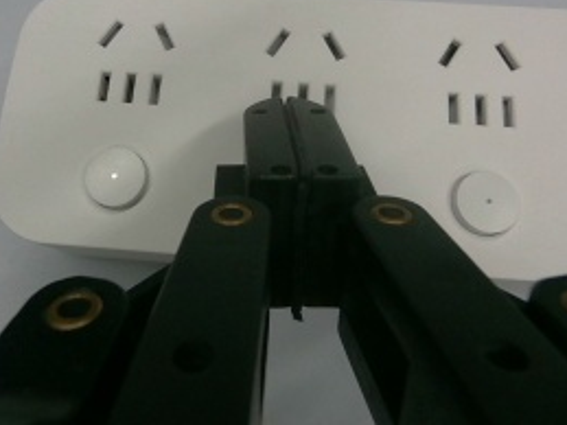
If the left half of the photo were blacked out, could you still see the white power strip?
yes

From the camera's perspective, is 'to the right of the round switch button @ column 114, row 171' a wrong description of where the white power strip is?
no

